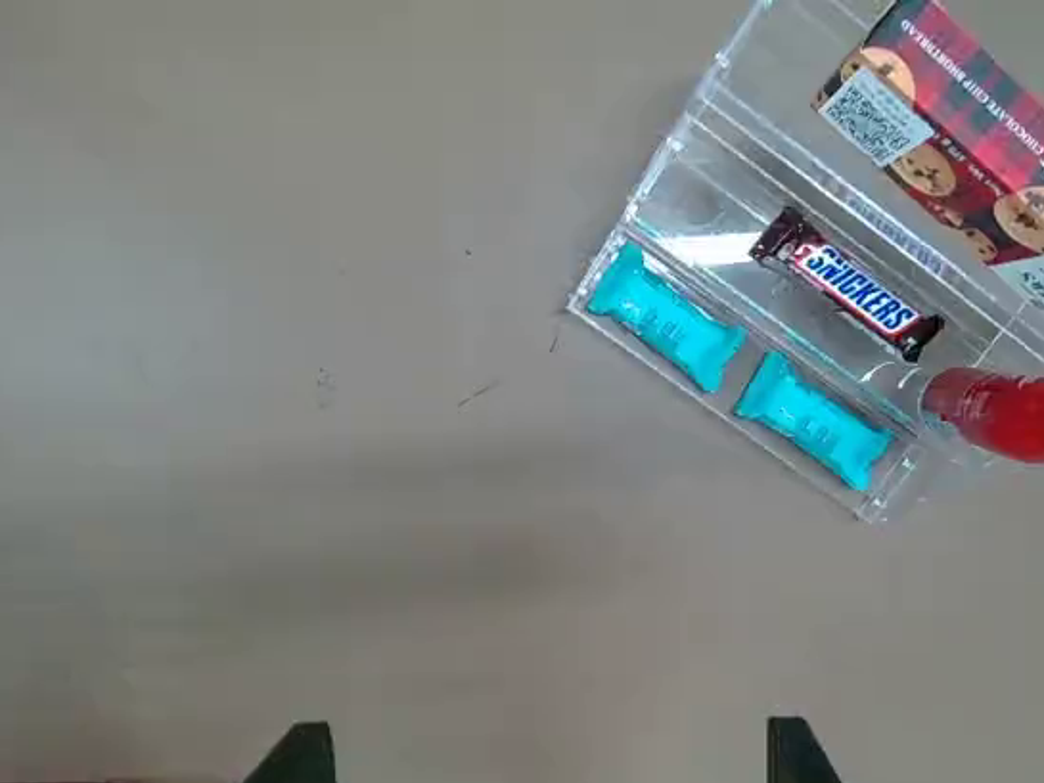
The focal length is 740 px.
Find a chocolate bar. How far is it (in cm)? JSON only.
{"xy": [790, 247], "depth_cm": 50.2}
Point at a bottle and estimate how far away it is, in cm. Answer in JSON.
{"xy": [1031, 420], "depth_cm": 41.8}
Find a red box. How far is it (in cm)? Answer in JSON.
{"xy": [916, 96], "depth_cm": 35.4}
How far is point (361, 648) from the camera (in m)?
0.651
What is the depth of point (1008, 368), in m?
0.552
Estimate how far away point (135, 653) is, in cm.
65.0
